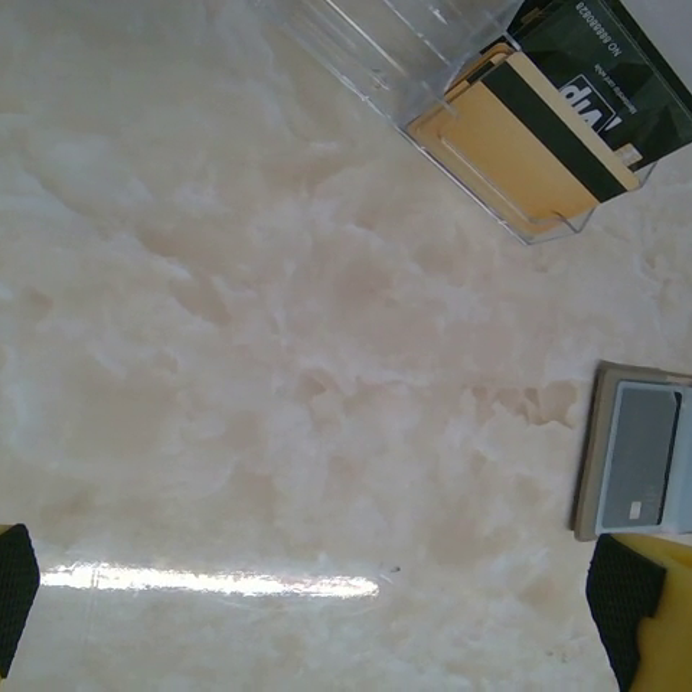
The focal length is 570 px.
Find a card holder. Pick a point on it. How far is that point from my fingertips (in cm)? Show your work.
Where the fingertips would meet: at (312, 557), depth ~ 9.4 cm
Card holder: at (508, 136), depth ~ 24.7 cm
Ahead = object depth - fingertip depth = 24.7 - 9.4 = 15.3 cm
Right of the fingertips ~ 8.7 cm
Down from the fingertips ~ -12.8 cm
Distance = sqrt(ahead**2 + right**2 + down**2) = sqrt(15.3**2 + 8.7**2 + (-12.8)**2) = 21.8 cm
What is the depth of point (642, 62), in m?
0.22
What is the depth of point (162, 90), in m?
0.22
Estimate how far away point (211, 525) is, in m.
0.25
